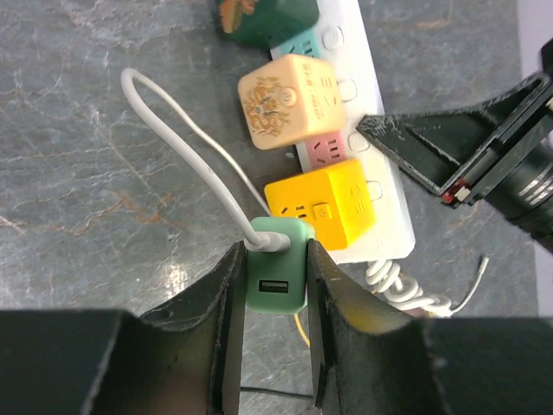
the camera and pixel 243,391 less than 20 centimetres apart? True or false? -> False
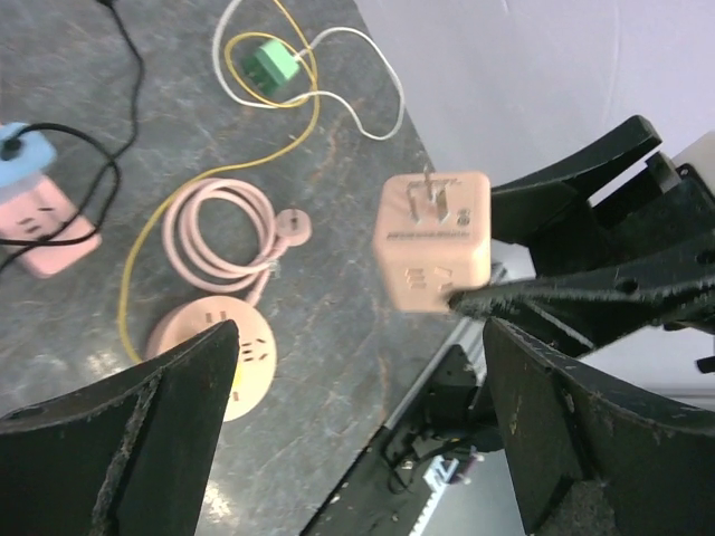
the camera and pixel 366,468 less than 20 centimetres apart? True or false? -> False
